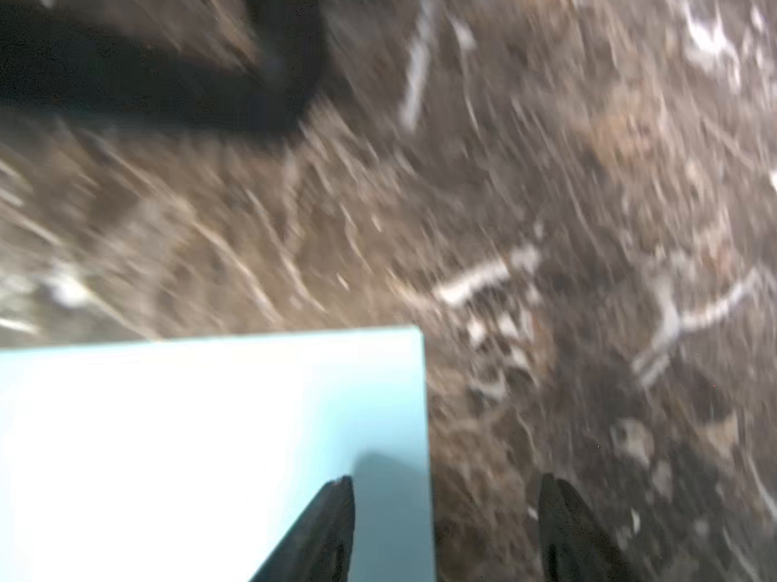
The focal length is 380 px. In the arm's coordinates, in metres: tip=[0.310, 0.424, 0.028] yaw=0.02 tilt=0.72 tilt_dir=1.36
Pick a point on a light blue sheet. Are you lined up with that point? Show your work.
Light blue sheet: pixel (115, 474)
Where the gripper would land if it went straight down: (433, 478)
Offset right in the picture ≈ -0.081 m
Offset up in the picture ≈ 0.005 m
Picture right, in the arm's axes = (cos(yaw), sin(yaw)) = (cos(0.02), sin(0.02)) = (1.000, 0.020)
Picture up, in the arm's axes = (-sin(yaw), cos(yaw)) = (-0.020, 1.000)
Move = offset right × picture right + offset up × picture up = -0.081 × (1.000, 0.020) + 0.005 × (-0.020, 1.000) = (-0.081, 0.003) m
New position = tip + move = (0.310, 0.424) + (-0.081, 0.003) = (0.229, 0.427) m
Length of the move = √((-0.081)² + 0.003²) = 0.081 m
Lined up (within 0.02 m)? 0.081 ≥ 0.02, so no
